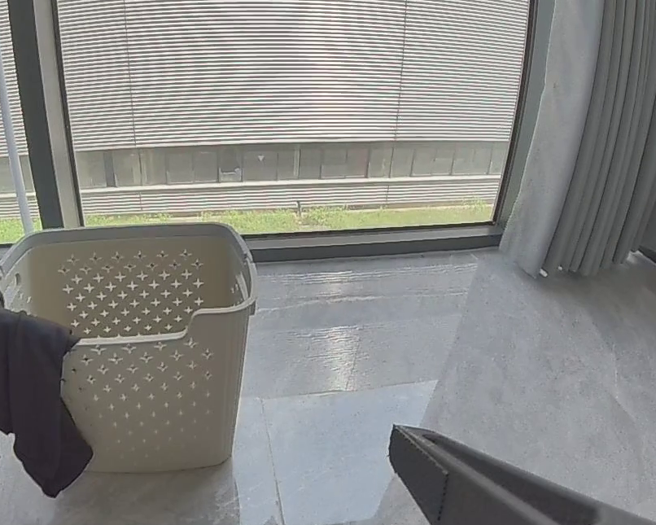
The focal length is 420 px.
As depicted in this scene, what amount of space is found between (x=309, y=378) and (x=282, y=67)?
0.792 metres

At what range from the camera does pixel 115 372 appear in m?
0.494

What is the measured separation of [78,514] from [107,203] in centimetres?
86.5

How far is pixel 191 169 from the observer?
1.144 m

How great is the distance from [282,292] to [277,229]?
25.9 cm

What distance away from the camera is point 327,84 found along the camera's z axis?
114.3 cm

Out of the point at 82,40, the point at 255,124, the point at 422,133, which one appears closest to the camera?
the point at 82,40

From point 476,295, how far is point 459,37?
74.4cm

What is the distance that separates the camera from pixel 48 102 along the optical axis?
2.649ft

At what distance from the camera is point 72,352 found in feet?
1.486

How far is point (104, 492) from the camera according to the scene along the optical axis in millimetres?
582

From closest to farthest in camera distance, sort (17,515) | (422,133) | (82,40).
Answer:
(17,515)
(82,40)
(422,133)

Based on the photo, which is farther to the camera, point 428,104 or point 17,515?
point 428,104

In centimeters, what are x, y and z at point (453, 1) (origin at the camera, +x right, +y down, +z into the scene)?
(41.2, -73.6, 113.6)

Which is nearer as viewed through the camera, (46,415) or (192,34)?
(46,415)

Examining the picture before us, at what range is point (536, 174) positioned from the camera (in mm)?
1238

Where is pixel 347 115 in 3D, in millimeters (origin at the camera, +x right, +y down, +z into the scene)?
(71, -421, 1208)

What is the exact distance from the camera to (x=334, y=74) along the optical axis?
1135 mm

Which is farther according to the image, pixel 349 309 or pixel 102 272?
pixel 349 309

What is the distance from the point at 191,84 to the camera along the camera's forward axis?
102.2cm

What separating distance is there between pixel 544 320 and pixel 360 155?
2.294 ft

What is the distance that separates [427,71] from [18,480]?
1.413 m

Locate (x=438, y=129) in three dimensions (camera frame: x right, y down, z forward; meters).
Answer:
(0.359, -0.403, 1.329)
